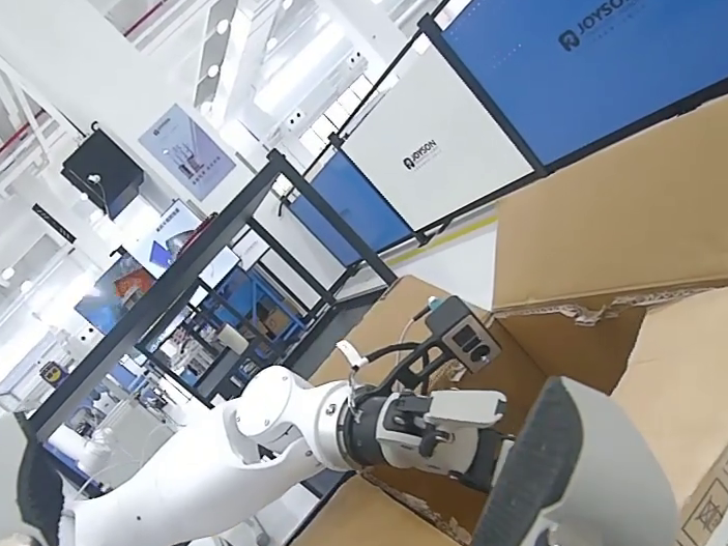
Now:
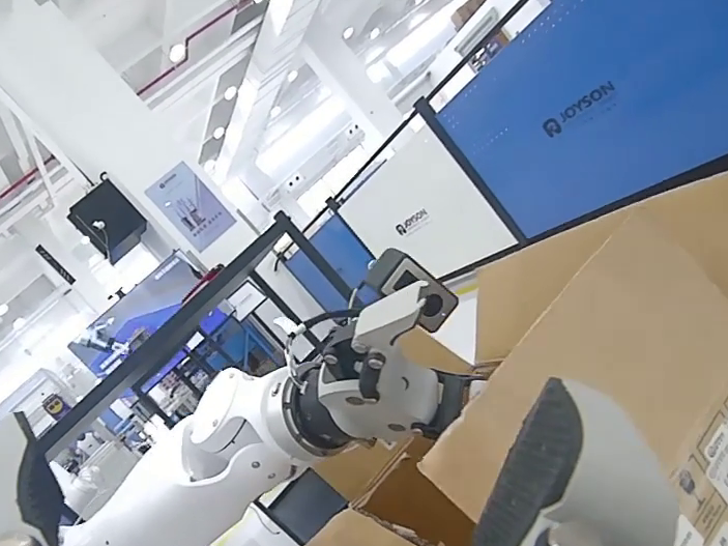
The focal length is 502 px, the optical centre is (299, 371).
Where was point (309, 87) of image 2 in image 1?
[306, 14]
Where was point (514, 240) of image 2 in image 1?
[530, 168]
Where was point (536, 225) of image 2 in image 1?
[554, 151]
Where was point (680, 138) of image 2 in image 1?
[709, 48]
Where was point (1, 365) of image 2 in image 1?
[13, 329]
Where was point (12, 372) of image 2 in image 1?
[24, 336]
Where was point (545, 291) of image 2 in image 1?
[569, 227]
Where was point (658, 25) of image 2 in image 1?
out of view
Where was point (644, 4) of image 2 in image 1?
out of view
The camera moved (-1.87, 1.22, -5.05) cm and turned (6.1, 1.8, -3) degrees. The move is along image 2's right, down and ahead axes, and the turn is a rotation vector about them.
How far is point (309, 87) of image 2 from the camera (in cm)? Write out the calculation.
In image 1: (306, 14)
Lens distortion: too large to triangulate
Depth: about 586.8 cm
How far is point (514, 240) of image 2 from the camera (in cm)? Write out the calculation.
In image 1: (530, 168)
Lens distortion: too large to triangulate
Depth: about 309.8 cm
